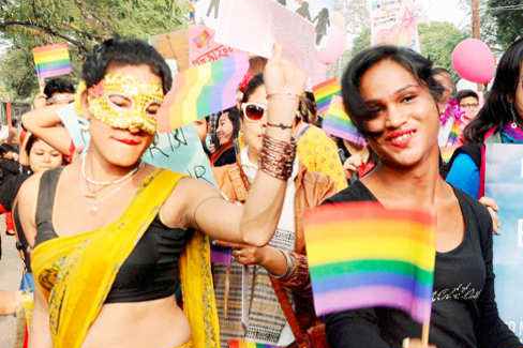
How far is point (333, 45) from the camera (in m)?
2.77
